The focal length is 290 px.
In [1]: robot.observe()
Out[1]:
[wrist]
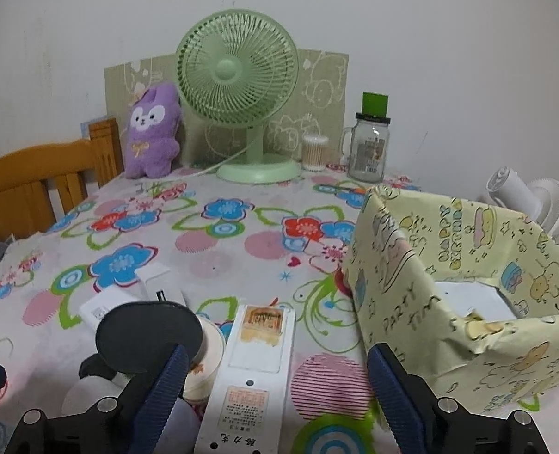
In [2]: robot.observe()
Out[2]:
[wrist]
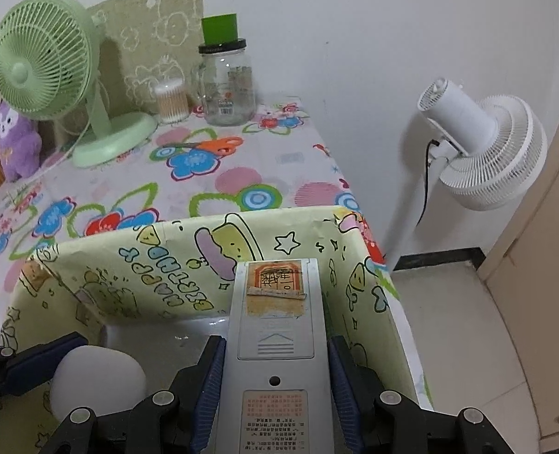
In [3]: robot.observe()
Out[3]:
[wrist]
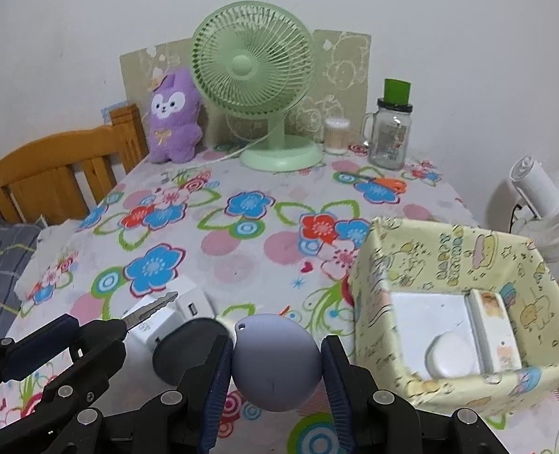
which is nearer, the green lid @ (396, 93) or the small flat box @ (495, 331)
The small flat box is nearer the lens.
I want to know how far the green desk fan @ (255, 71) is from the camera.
That's 0.396 meters.
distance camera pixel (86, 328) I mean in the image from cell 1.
Looks like 0.199 meters.
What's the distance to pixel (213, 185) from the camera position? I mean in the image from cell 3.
0.508 meters.
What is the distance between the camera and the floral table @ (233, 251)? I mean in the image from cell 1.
The camera is 0.314 meters from the floral table @ (233, 251).
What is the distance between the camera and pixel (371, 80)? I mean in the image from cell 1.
It's 0.599 meters away.
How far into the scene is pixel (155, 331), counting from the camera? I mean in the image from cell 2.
I'd say 0.184 meters.
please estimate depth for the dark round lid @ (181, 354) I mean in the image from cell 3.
Depth: 0.210 meters.
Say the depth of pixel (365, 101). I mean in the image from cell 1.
It's roughly 0.511 meters from the lens.
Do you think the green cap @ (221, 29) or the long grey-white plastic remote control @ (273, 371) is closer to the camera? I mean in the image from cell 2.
The closer one is the long grey-white plastic remote control.
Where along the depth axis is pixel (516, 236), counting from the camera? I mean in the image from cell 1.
Around 0.226 meters.
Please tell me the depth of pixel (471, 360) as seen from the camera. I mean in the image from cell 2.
Estimated at 0.818 meters.
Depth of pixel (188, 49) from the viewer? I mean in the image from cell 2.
Approximately 0.453 meters.
